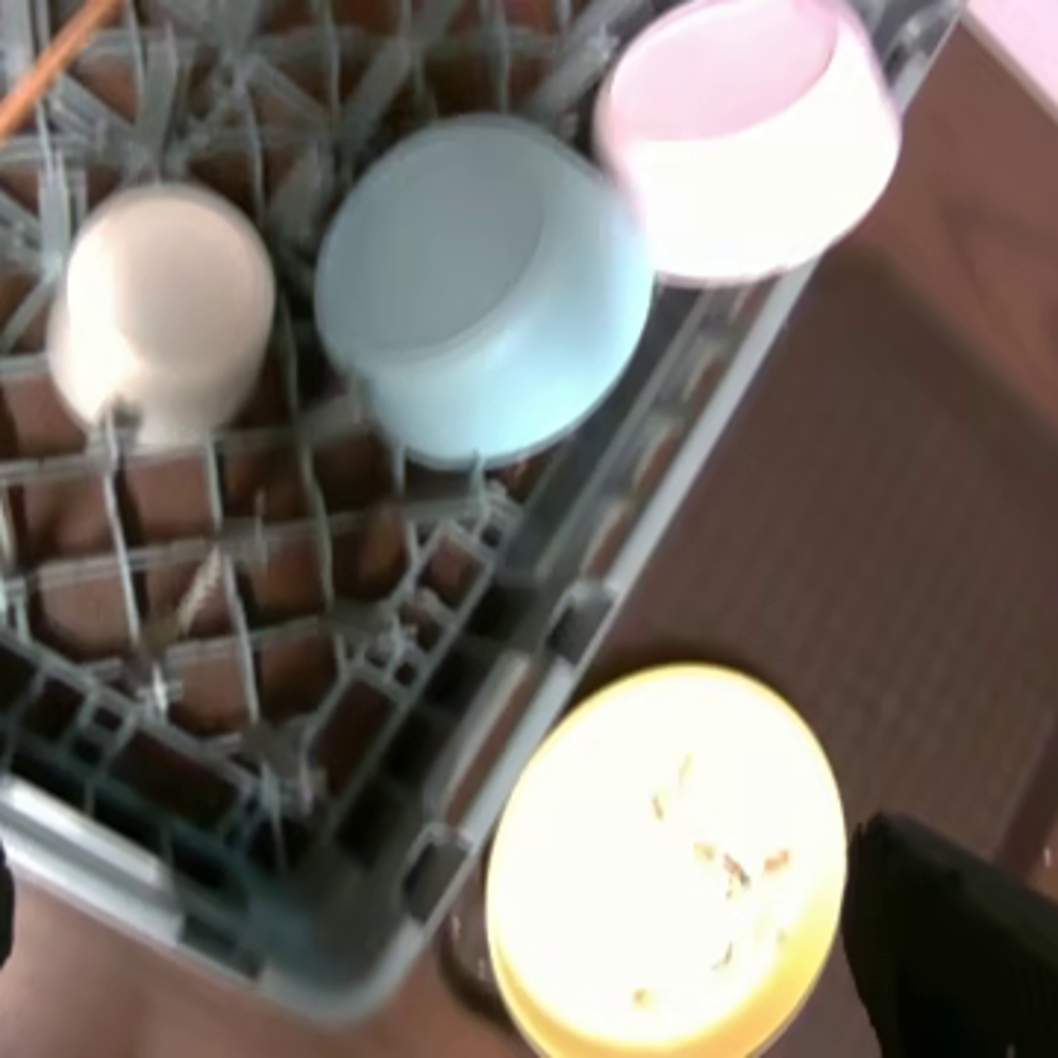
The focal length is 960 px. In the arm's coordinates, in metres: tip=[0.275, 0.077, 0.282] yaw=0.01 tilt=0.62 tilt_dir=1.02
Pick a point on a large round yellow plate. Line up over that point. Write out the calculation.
Large round yellow plate: pixel (636, 968)
Where the gripper would land: (149, 661)
Offset right in the image ≈ 0.216 m
Offset up in the image ≈ -0.143 m
Image right, in the arm's axes = (cos(yaw), sin(yaw)) = (cos(0.01), sin(0.01)) = (1.000, 0.010)
Image up, in the arm's axes = (-sin(yaw), cos(yaw)) = (-0.010, 1.000)
Move = offset right × image right + offset up × image up = 0.216 × (1.000, 0.010) + (-0.143) × (-0.010, 1.000) = (0.217, -0.141) m
Goal = tip + move = (0.275, 0.077) + (0.217, -0.141) = (0.492, -0.064) m
Distance to move = √(0.217² + (-0.141)²) = 0.259 m
Already lined up (within 0.02 m)? 0.259 ≥ 0.02, so no
